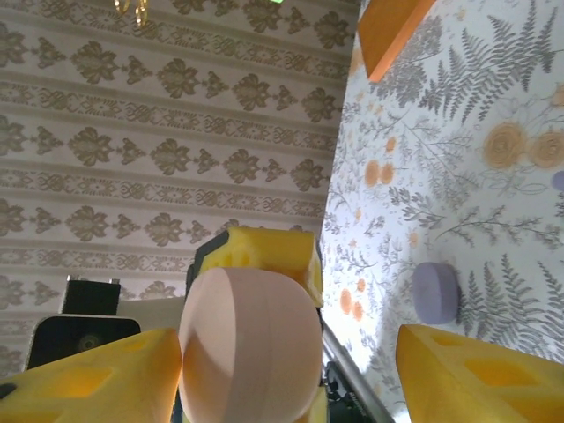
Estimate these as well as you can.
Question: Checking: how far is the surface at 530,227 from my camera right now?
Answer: 263 millimeters

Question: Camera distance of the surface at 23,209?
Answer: 601 millimeters

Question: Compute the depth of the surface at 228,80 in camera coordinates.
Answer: 638 millimeters

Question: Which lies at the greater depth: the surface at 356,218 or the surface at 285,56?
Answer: the surface at 285,56

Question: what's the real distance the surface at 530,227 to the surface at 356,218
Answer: 283 millimeters

